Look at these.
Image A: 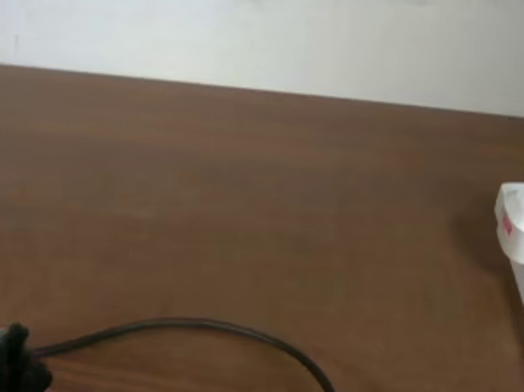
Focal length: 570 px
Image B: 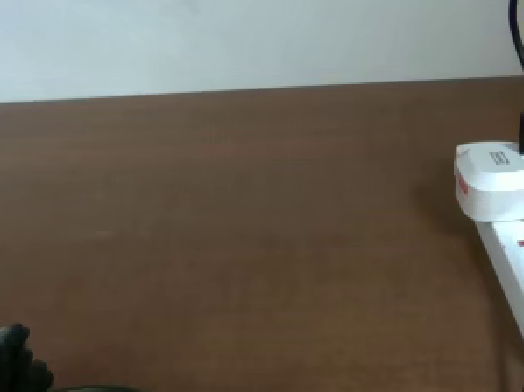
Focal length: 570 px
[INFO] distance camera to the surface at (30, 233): 43.6 centimeters.
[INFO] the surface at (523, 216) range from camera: 34.7 centimeters.
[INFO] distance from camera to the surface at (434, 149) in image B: 49.0 centimeters.
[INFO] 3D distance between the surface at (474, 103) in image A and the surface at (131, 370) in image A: 46.2 centimeters.
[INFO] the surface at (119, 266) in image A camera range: 38.0 centimeters.
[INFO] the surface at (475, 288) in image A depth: 37.1 centimeters.
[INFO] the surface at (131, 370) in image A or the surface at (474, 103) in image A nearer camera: The surface at (131, 370) in image A.
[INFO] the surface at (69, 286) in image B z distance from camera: 38.3 centimeters.
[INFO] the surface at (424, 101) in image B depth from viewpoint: 57.4 centimeters.
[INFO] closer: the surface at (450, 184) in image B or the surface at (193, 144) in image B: The surface at (450, 184) in image B.
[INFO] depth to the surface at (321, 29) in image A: 58.6 centimeters.
